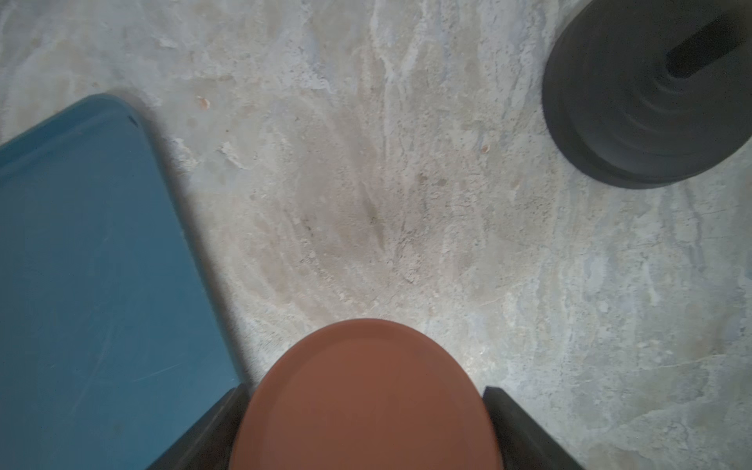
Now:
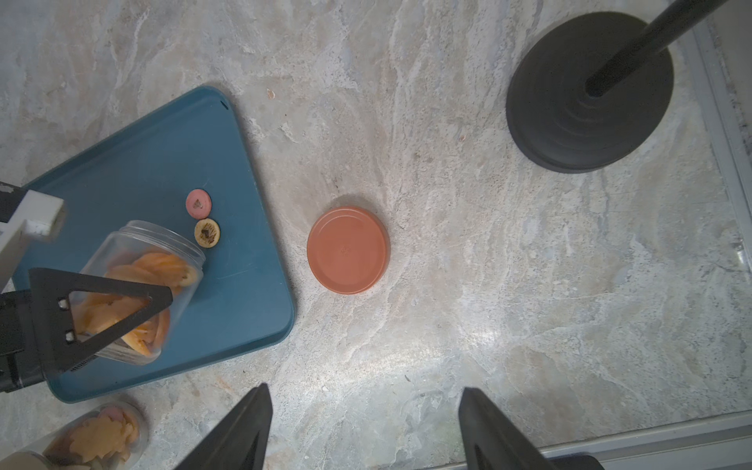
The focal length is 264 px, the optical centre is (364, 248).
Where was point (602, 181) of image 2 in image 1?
[687, 196]
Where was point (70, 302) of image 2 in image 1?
out of view
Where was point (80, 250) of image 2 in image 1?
out of view
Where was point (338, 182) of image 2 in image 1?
[311, 221]
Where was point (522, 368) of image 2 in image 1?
out of view
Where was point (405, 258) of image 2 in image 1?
[418, 327]
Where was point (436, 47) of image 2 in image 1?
[437, 28]
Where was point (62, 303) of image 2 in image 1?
out of view
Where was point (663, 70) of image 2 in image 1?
out of view
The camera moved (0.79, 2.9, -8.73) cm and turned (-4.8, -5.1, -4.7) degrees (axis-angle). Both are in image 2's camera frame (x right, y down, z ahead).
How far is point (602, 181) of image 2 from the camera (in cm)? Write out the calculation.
Same point in image 1: (687, 196)
Lens distortion: small
Corrected for the turn = (687, 196) rotated by (4.8, 5.1, 4.7) degrees = (765, 196)
Disparity in x = 765 - 602 = 163 px
Pixels from centre = 765 - 364 = 401 px
Depth = (focal length × move right - pixels from centre × move ahead) / disparity = (264 × 0.79 - 401 × (-8.73)) / 163 = (208.56 - (-3500.73)) / 163 = 3709.29 / 163 = 22.8 cm
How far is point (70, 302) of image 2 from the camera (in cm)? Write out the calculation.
Same point in image 1: out of view, so can't triangulate
Depth by eye ≈ 19.3 cm
